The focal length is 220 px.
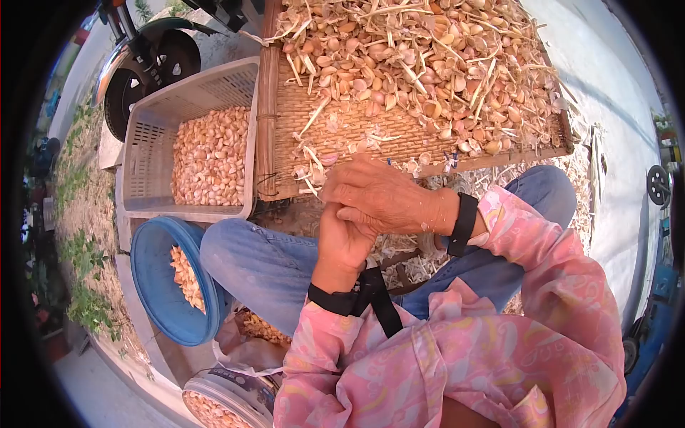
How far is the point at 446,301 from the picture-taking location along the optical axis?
28.5cm

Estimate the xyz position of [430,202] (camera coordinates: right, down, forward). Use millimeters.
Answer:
(85, -20, 241)

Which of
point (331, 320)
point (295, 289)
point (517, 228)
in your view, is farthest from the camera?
point (295, 289)

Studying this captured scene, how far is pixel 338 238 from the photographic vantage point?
0.266m

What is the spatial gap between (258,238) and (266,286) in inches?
3.42

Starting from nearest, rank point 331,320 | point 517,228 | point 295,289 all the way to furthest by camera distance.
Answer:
point 517,228, point 331,320, point 295,289

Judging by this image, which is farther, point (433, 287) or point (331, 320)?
point (433, 287)

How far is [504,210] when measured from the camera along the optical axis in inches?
8.80

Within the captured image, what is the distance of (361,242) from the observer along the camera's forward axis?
0.918 feet

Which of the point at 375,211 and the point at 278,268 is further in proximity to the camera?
the point at 278,268

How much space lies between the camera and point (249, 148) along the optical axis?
0.358m

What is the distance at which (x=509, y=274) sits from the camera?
0.930 feet

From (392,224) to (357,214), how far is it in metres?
0.040

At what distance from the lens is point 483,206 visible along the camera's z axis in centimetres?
23.1

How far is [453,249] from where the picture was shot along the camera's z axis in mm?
241

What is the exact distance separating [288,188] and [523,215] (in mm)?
355

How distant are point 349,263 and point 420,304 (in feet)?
0.507

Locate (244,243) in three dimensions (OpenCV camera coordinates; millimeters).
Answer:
(-187, 41, 332)

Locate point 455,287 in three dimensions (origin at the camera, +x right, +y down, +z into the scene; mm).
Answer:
(166, 113, 326)

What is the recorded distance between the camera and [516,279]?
0.282 metres

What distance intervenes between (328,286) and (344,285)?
0.067ft

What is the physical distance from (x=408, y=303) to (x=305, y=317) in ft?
0.571

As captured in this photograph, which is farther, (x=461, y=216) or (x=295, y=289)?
(x=295, y=289)
